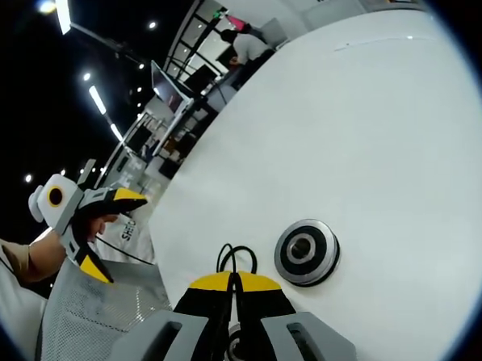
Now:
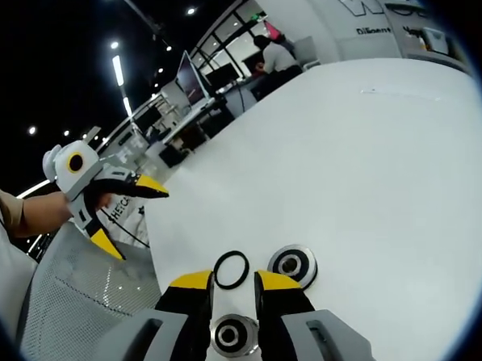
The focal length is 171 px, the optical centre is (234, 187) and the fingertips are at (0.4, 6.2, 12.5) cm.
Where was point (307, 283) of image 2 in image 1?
[328, 266]
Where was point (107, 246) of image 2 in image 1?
[95, 272]
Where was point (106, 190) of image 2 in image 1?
[93, 216]
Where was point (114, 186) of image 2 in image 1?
[98, 208]
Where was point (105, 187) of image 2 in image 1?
[91, 213]
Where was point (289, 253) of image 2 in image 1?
[297, 232]
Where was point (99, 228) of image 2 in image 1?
[86, 255]
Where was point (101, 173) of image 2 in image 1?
[83, 200]
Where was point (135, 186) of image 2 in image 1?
[114, 202]
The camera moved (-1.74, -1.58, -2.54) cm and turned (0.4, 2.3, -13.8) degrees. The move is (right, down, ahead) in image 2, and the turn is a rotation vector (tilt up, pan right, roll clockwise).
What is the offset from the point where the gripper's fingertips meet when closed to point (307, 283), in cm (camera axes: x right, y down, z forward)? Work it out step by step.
Match in image 1: (328, 266)
Lens distortion: too large to triangulate
Depth ≈ 10.9 cm
Right of the camera ≈ 5.6 cm
Down from the camera ≈ 7.4 cm
From the fingertips = (right, down, depth) - fingertips = (5.6, 7.4, 10.9) - (0.4, 6.2, 12.5) = (5.2, 1.2, -1.6) cm
Is that point where the fingertips would close? no
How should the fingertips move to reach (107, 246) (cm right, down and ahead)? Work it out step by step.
Match in image 1: (95, 272)
Lens distortion: too large to triangulate
Depth ≈ 14.0 cm
Right of the camera ≈ -13.7 cm
Down from the camera ≈ 6.4 cm
From the fingertips = (right, down, depth) - fingertips = (-13.7, 6.4, 14.0) - (0.4, 6.2, 12.5) = (-14.1, 0.2, 1.5) cm
Is that point where the fingertips would close? no
